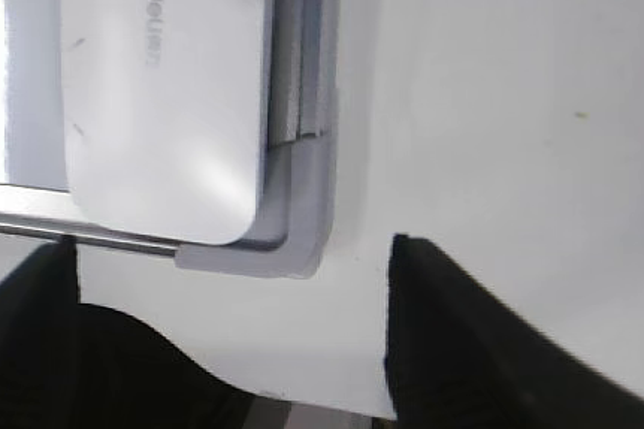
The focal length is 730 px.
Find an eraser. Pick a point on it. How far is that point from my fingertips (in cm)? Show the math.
Where the fingertips would meet: pixel (227, 286), depth ≈ 12.1 cm
Eraser: pixel (165, 26), depth ≈ 20.7 cm
Forward = object depth - fingertip depth = 20.7 - 12.1 = 8.6 cm
Right of the fingertips ≈ -1.9 cm
Down from the fingertips ≈ -5.6 cm
Straight-line distance = √(forward² + right² + down²) = √(8.6² + (-1.9)² + (-5.6)²) = 10.4 cm
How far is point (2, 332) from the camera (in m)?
0.087
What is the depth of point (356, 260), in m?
0.252
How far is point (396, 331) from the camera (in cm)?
11.2
